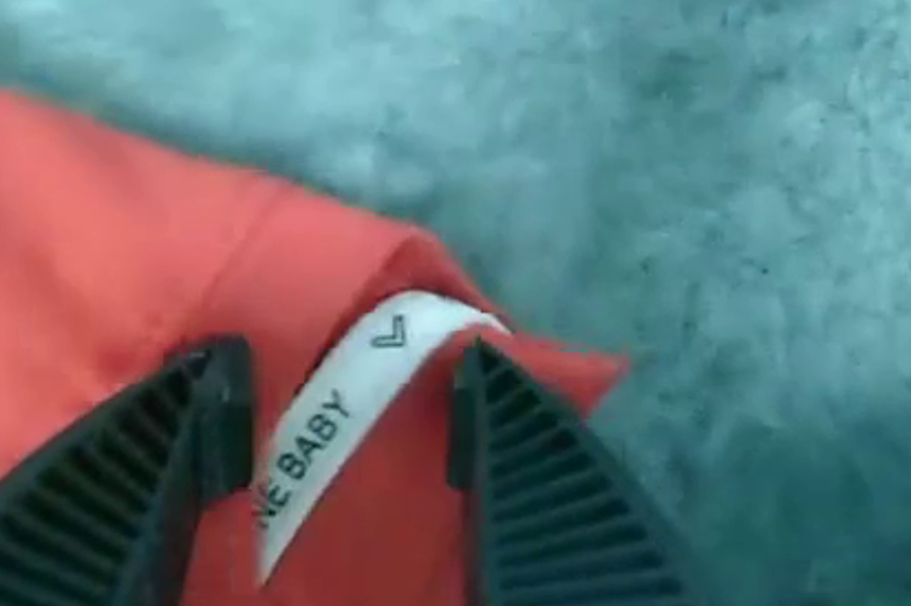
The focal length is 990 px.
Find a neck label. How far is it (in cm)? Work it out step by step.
Position in the image: (338, 417)
Endpoints: (255, 510), (452, 301)
Apparent size = √((452 - 255)² + (510 - 301)²) = 287 px
Actual size ≈ 3.9 cm
Depth = focal length × actual size / apparent size = 990 × 3.9 / 287 = 13.5 cm
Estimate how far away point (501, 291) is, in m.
0.150
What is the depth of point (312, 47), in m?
0.145
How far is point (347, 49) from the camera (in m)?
0.146
